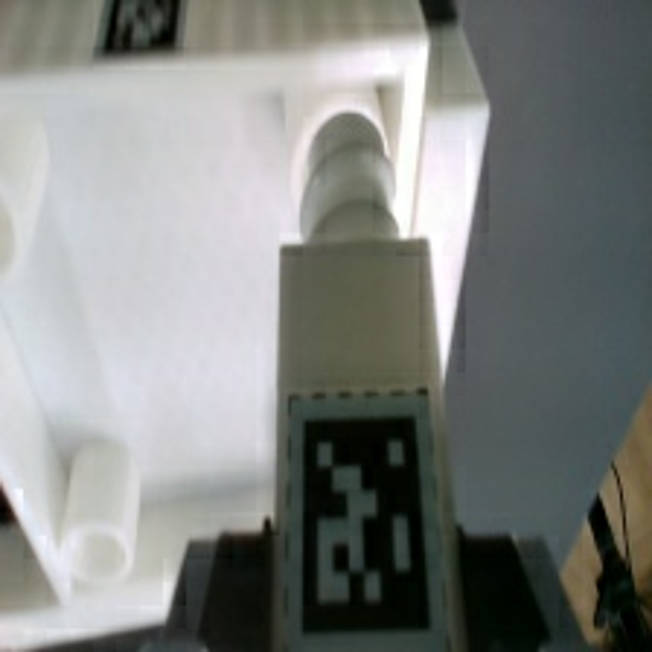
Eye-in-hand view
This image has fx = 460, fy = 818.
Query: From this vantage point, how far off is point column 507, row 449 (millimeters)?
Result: 292mm or so.
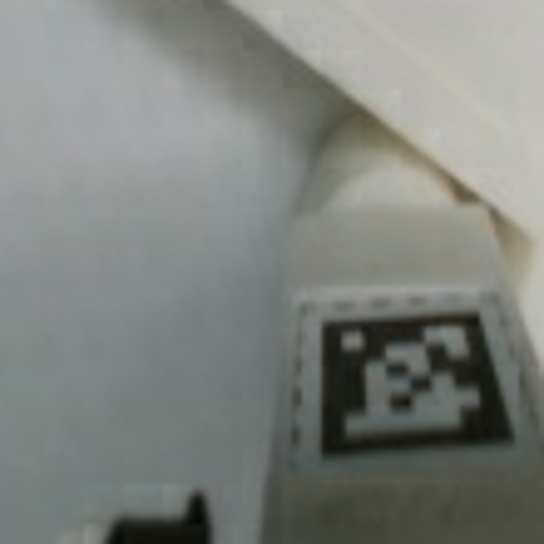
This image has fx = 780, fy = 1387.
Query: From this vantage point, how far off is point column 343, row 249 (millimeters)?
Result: 117mm or so.
